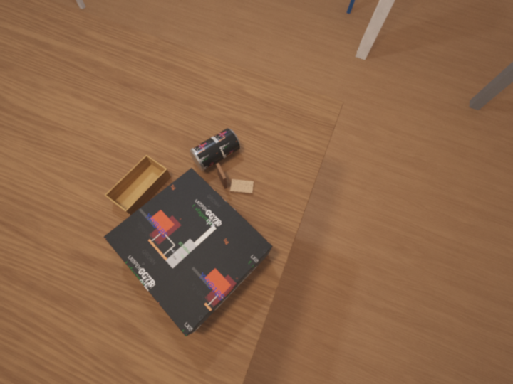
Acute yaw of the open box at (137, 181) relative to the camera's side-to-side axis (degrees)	55
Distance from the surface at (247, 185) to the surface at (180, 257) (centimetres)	26
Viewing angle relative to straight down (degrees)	24
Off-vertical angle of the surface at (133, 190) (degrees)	90
